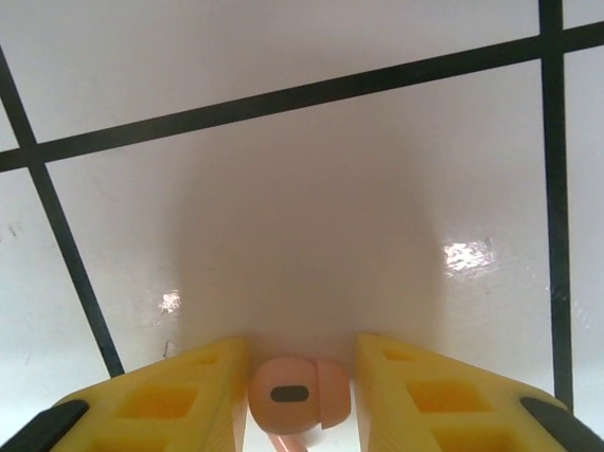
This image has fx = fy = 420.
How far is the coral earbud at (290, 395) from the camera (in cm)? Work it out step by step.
Real span ≈ 2.1 cm
Endpoints: (249, 395), (349, 395)
Apparent span = 349 - 249 = 100 px
Distance = focal length * real span / apparent span = 420 * 2.1 / 100 = 8.8 cm
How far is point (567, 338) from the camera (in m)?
0.090
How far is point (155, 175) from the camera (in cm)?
8.3
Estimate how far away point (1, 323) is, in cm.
9.6
